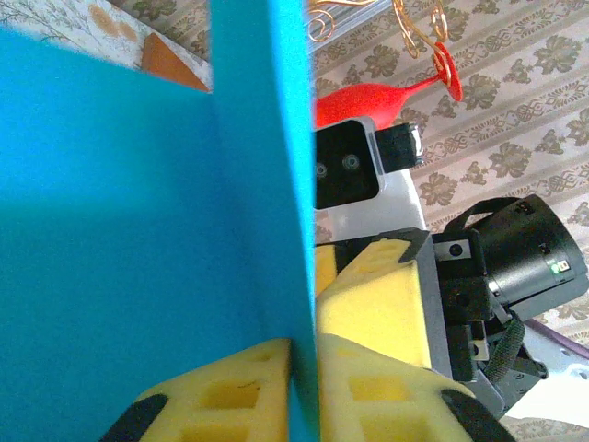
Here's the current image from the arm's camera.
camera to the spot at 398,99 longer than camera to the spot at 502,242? yep
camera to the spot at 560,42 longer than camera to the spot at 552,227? yep
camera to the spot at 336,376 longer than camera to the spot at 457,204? nope
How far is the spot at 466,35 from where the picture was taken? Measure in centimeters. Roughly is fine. ~65 centimetres
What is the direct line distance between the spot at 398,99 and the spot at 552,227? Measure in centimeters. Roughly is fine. ~28 centimetres
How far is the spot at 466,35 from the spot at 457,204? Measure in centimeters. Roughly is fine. ~31 centimetres
